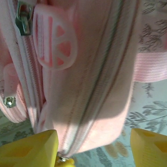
Input: How far is pixel (x=165, y=106) located from pixel (x=143, y=150) (cm)? A rough figure will do.
Output: ~8 cm
Input: Tell me the distance from the camera to pixel (x=98, y=150). (in cm) A rough figure will do.
Output: ~32 cm
Input: How far off is pixel (x=131, y=103) from pixel (x=98, y=150) (cm)? A rough figure will do.
Output: ~19 cm
Input: Work out which of pixel (x=143, y=150) and pixel (x=131, y=103) is closer to the camera.
Output: pixel (x=143, y=150)
Input: Which is the more faraway one, pixel (x=87, y=153) or pixel (x=165, y=106)?
Output: pixel (x=87, y=153)
